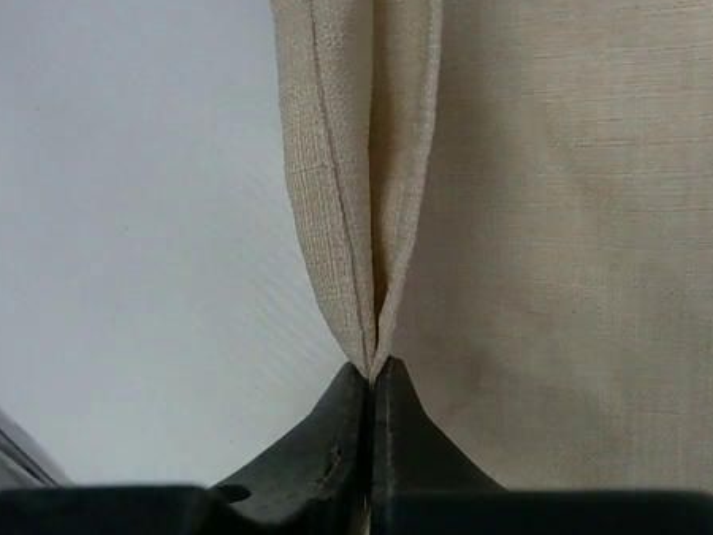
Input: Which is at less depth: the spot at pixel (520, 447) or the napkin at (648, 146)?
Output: Going with the napkin at (648, 146).
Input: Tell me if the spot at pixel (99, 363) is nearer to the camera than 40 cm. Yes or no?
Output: yes
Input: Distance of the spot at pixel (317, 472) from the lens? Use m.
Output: It's about 0.082 m away.
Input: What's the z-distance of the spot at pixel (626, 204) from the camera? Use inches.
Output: Roughly 5.5 in.
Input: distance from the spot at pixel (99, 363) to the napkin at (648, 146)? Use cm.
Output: About 20.1 cm, straight-line.
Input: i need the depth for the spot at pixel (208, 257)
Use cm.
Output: I'd estimate 20.5 cm.
